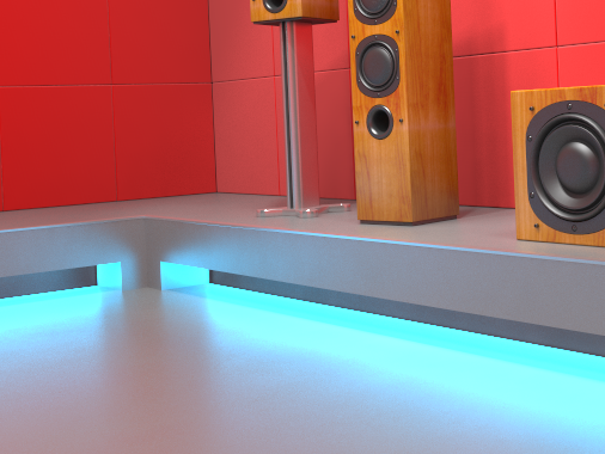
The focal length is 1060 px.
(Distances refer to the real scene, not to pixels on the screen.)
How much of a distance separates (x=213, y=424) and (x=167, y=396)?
0.25 m

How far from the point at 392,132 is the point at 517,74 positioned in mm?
565

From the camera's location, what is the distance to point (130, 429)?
201cm

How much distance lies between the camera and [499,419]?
6.46 ft

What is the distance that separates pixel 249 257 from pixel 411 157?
595 millimetres

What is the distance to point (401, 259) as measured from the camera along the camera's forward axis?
265cm

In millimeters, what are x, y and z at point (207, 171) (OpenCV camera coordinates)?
(-430, -253, 4798)

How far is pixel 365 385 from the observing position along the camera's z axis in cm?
226

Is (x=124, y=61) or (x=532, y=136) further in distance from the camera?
(x=124, y=61)

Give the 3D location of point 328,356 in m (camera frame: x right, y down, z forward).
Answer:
(0.06, 0.30, 2.54)

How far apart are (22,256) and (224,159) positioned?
1455 mm

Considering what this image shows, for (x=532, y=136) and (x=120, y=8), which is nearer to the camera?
(x=532, y=136)

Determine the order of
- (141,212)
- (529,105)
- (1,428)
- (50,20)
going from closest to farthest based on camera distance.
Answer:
(1,428)
(529,105)
(141,212)
(50,20)

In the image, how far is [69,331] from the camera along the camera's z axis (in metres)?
3.00

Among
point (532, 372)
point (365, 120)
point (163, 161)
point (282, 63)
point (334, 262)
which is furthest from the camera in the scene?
point (163, 161)

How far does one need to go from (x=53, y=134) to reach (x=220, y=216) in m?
1.14

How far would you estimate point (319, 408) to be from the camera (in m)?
2.10

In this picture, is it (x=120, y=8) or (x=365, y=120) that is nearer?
(x=365, y=120)

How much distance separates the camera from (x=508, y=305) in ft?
7.78

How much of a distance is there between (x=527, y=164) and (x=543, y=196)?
0.29 feet

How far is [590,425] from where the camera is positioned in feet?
6.26

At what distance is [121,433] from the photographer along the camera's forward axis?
1.99 m

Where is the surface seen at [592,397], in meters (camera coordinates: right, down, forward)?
(0.56, 0.33, 2.09)
